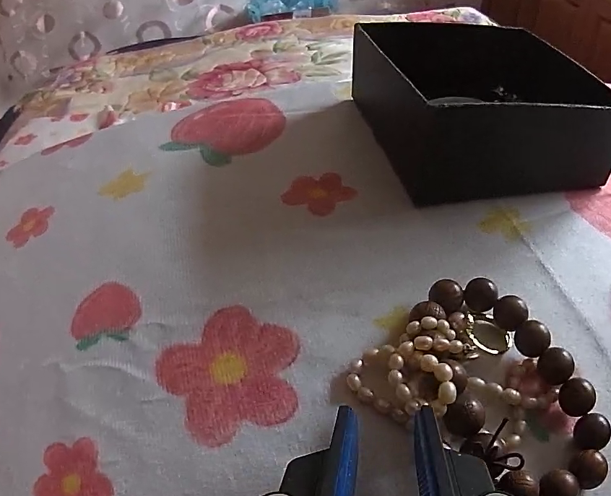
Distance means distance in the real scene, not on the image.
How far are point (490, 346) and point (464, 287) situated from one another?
0.104 feet

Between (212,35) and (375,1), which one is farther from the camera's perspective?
(375,1)

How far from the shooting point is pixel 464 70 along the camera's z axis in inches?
11.02

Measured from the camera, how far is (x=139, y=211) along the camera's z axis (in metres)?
0.227

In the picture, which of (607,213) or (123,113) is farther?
(123,113)

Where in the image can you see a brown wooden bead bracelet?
(540, 375)

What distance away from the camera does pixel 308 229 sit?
205mm

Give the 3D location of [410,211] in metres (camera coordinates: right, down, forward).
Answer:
(0.050, -0.018, 0.209)

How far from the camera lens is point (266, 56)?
111.5 cm

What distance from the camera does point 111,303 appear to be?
184mm

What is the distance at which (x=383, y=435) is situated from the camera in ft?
0.437

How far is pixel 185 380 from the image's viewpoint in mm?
154

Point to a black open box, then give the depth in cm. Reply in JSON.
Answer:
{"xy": [490, 115], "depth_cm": 17.6}

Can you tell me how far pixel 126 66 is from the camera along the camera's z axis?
113.4 centimetres

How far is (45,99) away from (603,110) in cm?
120.7

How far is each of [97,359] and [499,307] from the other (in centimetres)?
16.0

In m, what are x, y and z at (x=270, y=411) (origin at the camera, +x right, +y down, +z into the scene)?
(-0.013, 0.055, 0.143)

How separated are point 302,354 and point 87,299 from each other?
4.18 inches

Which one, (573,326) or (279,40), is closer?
(573,326)
